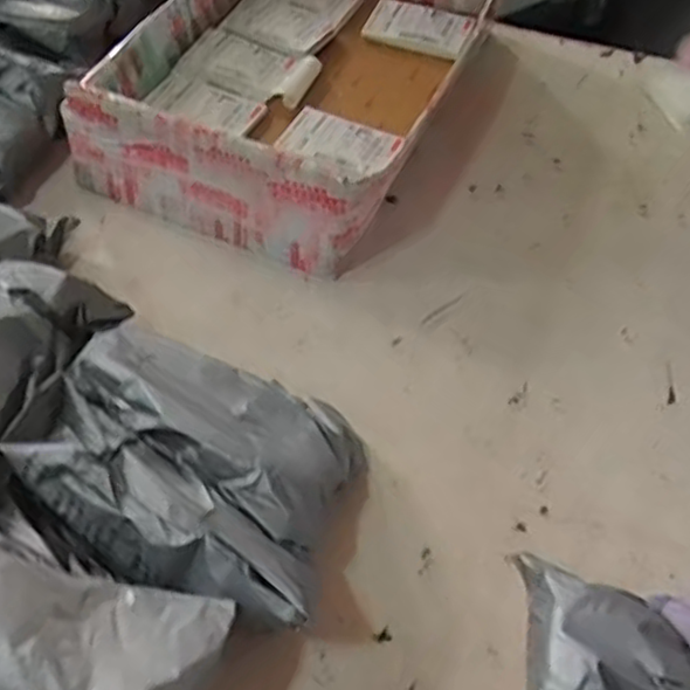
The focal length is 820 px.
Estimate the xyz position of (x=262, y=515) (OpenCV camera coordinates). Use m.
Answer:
(-0.060, 0.122, 0.601)

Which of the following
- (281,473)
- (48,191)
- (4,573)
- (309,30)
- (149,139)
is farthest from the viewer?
(309,30)

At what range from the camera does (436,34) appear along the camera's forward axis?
3.344ft

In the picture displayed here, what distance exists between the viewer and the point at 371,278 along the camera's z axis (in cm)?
83.6

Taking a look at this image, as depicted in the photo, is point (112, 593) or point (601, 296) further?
point (601, 296)

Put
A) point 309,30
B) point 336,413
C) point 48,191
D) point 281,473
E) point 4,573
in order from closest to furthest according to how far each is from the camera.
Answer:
1. point 4,573
2. point 281,473
3. point 336,413
4. point 48,191
5. point 309,30

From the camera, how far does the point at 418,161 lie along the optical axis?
93.1cm

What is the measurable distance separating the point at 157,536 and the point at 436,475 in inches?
10.42

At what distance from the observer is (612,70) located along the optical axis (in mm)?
1038

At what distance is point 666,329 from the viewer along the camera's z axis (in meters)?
0.816

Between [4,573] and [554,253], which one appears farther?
[554,253]

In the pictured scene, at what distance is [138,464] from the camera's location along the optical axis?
1.940 ft

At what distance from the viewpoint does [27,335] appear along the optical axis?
0.684 metres

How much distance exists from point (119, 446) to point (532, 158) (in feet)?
1.971

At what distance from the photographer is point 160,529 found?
1.843ft

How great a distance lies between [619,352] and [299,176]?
0.349 meters

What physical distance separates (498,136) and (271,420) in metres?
0.492

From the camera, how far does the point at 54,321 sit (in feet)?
2.304

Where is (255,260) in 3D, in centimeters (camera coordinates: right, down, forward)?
(-9.4, -8.9, 85.5)

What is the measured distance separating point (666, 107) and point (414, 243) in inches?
10.75

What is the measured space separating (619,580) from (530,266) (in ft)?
1.065

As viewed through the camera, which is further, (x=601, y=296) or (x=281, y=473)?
(x=601, y=296)

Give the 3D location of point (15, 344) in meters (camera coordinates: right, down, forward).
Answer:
(-0.274, -0.001, 0.678)
